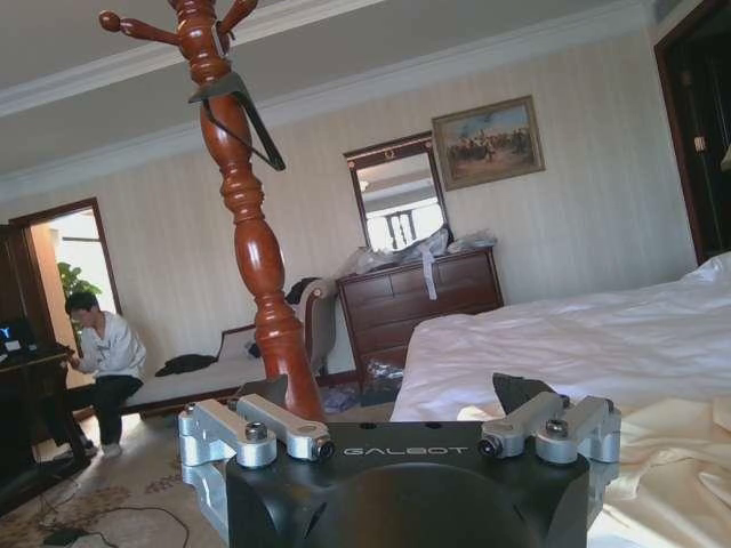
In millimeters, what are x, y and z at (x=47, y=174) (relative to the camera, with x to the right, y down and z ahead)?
(-3006, -994, 4179)

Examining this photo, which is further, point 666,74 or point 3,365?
point 666,74

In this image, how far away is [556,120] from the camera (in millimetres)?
3584

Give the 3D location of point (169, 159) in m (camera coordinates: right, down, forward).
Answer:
(-1.779, -1.084, 4.015)

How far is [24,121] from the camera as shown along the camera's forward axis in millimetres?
3216

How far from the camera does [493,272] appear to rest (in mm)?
3237

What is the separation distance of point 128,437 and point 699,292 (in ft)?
12.383

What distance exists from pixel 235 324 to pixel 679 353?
3.629 metres

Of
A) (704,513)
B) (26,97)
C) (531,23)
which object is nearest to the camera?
(704,513)

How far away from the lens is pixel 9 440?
2722 millimetres

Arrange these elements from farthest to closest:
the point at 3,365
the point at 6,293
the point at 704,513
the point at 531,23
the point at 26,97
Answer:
1. the point at 6,293
2. the point at 531,23
3. the point at 26,97
4. the point at 3,365
5. the point at 704,513

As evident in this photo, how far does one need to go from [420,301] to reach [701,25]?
8.664 ft

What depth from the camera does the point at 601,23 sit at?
3509 millimetres

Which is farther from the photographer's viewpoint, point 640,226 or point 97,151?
point 97,151

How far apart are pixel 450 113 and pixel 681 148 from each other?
176.2cm

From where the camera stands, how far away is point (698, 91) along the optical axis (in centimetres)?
327.0

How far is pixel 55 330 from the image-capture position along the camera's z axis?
4.380 metres

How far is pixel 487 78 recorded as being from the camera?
3.634 meters

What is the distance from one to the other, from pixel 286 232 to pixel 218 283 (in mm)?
770

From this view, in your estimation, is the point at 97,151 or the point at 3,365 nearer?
the point at 3,365

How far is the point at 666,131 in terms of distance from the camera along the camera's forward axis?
3.481 m

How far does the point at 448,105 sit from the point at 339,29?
1126 millimetres

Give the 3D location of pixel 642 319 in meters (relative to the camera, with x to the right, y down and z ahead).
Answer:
(0.713, 0.102, 1.163)
